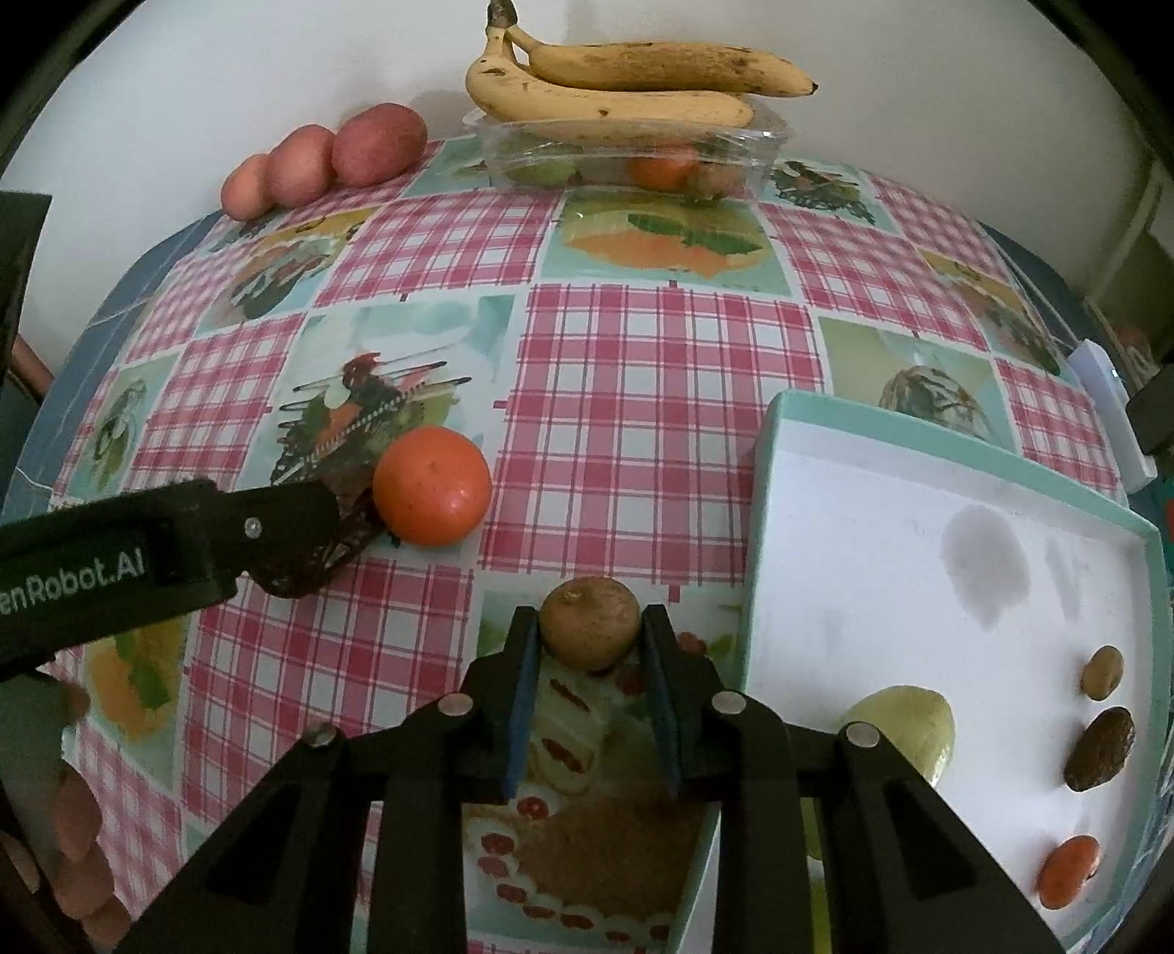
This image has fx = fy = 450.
width of the small tan-brown round fruit at (590, 623): 0.024 m
the white tray at (763, 470) camera range: 0.119 m
distance from camera to the small tan-brown round fruit at (590, 623): 0.102 m
closest to lens, the orange mandarin at (432, 486) or the pale yellow-green fruit at (906, 730): The pale yellow-green fruit
